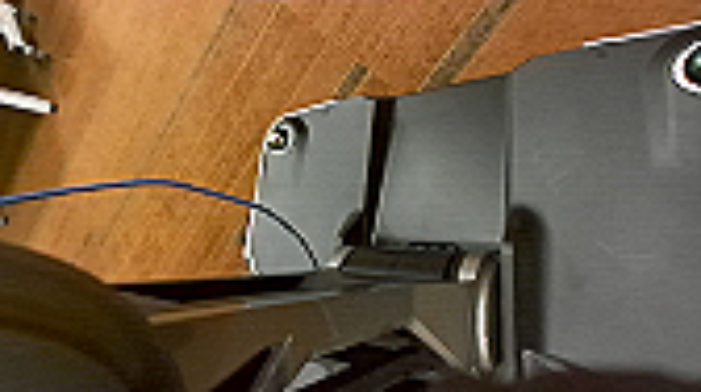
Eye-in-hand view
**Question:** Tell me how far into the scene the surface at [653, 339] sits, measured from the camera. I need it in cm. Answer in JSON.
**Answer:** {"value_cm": 34.4}

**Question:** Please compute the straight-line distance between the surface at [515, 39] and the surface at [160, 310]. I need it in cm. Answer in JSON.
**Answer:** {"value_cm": 78.2}

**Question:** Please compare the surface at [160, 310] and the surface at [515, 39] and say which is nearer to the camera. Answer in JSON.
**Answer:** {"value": "surface at [160, 310]"}

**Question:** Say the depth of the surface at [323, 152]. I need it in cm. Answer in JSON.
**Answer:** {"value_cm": 60.0}

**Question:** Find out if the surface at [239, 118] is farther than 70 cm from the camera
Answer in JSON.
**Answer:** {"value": true}

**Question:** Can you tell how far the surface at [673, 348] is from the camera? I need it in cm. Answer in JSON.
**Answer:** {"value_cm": 33.7}

